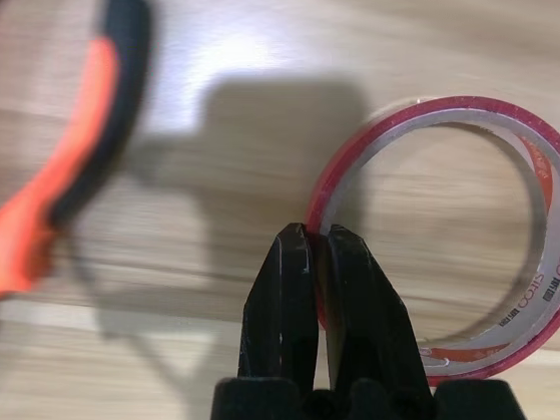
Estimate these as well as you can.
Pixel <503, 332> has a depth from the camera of 142 mm.
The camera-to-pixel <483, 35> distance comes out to 141 mm.
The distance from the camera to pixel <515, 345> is 136 mm.
